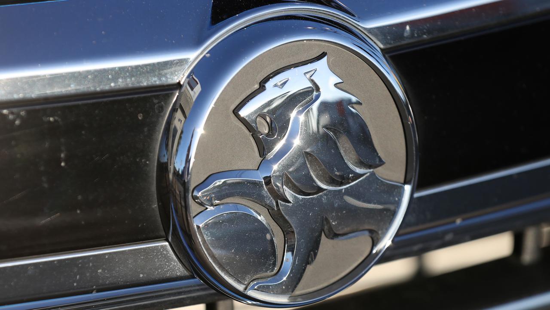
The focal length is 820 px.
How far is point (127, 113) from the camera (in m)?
0.281
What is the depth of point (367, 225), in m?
0.315
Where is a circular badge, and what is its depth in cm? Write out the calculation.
Location: (288, 162)
Edges: (257, 302), (318, 20)
Span in pixels = √((318 − 257)² + (302 − 20)²) = 289 px
True span ≈ 10.3 cm
Depth = focal length × true span ÷ span in pixels = 820 × 10.3 ÷ 289 = 29.2 cm
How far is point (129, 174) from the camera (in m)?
0.286
